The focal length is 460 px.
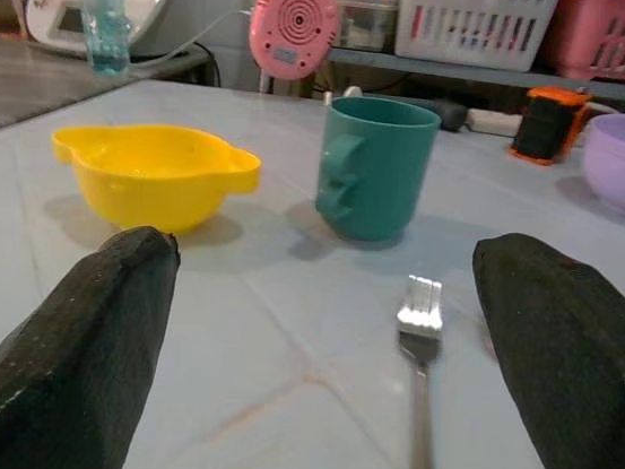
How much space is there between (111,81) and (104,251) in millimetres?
742

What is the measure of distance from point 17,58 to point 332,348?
0.884 meters

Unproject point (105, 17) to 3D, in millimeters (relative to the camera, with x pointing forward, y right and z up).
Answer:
(712, -330, 346)

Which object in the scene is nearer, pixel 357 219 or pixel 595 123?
pixel 357 219

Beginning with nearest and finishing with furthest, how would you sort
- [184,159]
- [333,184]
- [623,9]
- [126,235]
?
[126,235]
[333,184]
[184,159]
[623,9]

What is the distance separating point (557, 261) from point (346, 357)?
0.559ft

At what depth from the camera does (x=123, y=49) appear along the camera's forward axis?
0.752 m

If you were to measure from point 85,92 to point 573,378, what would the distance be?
71.8cm

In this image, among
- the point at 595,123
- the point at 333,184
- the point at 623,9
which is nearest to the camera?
the point at 333,184

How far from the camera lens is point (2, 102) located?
0.557 meters

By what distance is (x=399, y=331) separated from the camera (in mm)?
258

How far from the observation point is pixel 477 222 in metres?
0.406

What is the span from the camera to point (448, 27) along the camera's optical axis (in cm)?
69.6

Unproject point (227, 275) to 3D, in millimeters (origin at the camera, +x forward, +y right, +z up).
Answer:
(290, -54, -26)

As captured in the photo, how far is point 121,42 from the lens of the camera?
2.446 feet

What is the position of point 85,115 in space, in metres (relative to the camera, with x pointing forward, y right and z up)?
(0.558, -0.284, 0.148)

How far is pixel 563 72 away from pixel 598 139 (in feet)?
1.101

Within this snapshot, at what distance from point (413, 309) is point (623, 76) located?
0.672m

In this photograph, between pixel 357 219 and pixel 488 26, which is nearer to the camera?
pixel 357 219

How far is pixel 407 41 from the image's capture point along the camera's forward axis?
2.339 feet

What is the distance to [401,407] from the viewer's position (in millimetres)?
214

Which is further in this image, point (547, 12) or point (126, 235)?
point (547, 12)

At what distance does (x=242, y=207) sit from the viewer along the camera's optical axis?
376 millimetres
